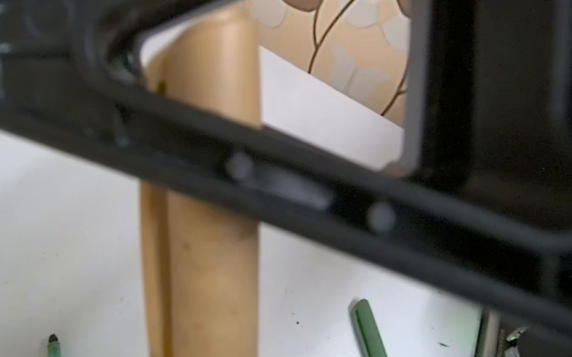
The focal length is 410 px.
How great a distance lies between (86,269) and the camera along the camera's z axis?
301 mm

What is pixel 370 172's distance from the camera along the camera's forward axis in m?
0.043

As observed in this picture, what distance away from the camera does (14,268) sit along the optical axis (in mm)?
280

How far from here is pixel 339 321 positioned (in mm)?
357

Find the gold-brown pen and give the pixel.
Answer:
(216, 300)

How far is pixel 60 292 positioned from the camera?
0.924 ft

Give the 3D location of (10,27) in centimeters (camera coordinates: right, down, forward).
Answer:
(-3.2, -1.6, 4.3)

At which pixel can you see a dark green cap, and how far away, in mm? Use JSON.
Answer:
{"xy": [370, 336], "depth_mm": 344}

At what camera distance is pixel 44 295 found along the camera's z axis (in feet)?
0.903

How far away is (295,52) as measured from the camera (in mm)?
701

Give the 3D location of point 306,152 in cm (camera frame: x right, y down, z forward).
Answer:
(0.2, -0.2, 4.3)

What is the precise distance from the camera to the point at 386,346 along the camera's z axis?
0.357 metres
